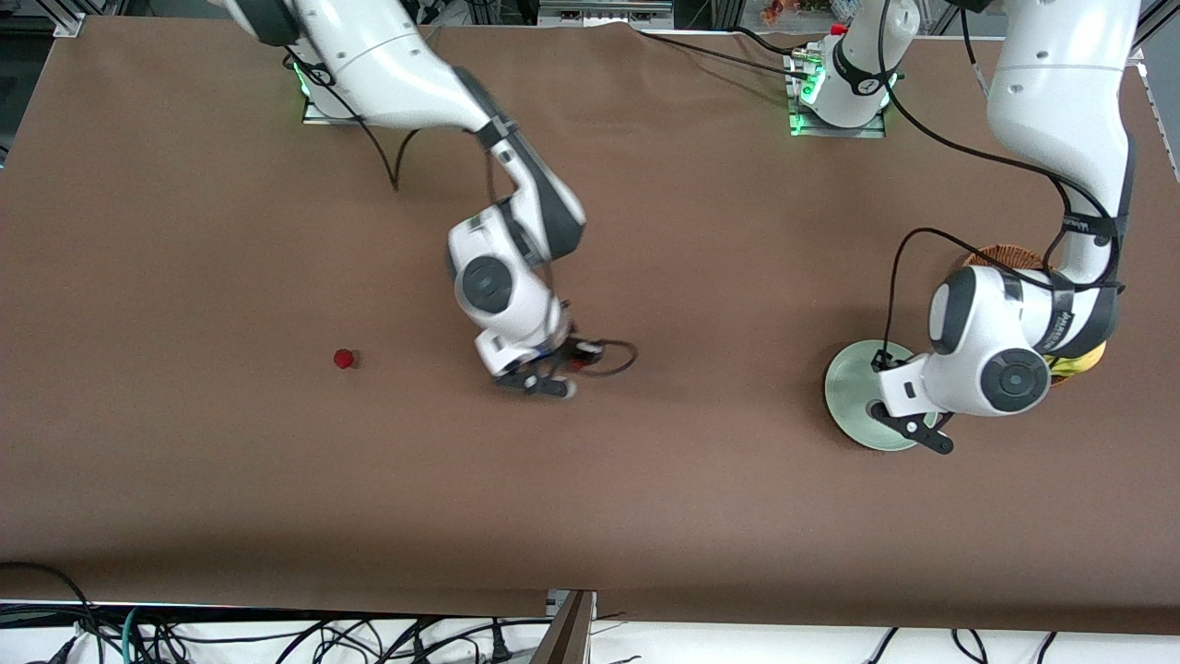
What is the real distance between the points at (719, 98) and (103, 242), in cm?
126.2
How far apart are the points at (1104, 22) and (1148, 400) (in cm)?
82.2
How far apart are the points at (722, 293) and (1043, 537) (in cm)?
66.3
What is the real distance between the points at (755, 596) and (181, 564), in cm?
93.6
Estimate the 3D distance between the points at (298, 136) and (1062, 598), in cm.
162.2
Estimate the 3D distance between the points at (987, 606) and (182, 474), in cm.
134.7
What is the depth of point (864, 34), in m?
1.062
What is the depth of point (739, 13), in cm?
206.6
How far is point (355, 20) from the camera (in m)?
0.640
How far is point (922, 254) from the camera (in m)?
1.157
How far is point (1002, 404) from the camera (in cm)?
64.4
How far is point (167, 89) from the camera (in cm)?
128.4
